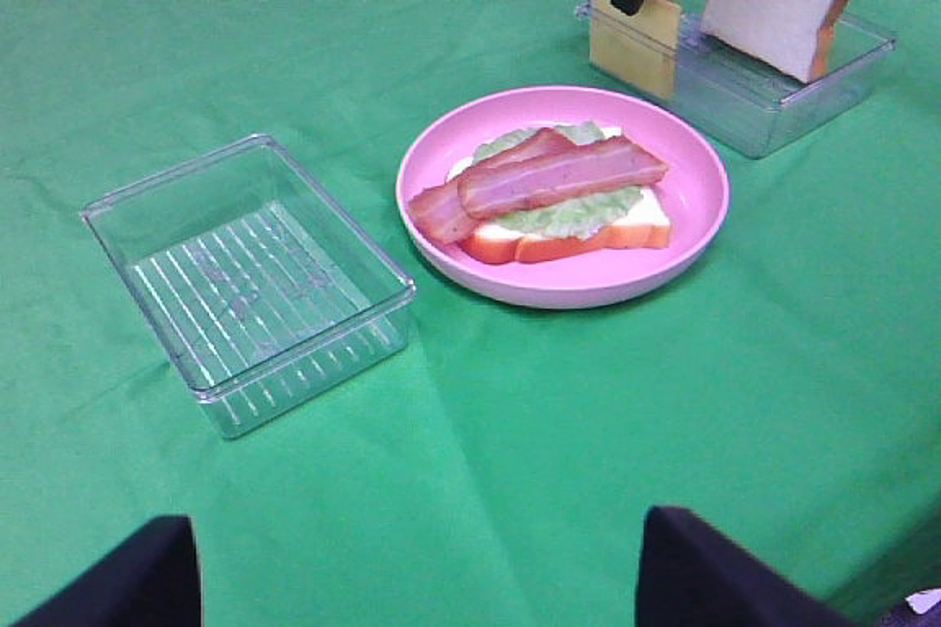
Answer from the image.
(1) What's the overall length of the bent reddish-brown bacon strip at (608, 164), in metres? Reply in plain English.
Solution: 0.132 m or so.
(2) How far off is the bent reddish-brown bacon strip at (608, 164) from whoever took this picture, in metres? Reply in plain English.
Solution: About 0.526 m from the camera.
